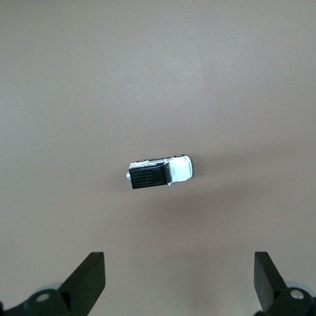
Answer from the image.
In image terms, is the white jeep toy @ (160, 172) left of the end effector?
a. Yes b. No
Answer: a
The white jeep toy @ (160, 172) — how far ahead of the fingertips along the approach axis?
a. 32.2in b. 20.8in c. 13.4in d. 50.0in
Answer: c
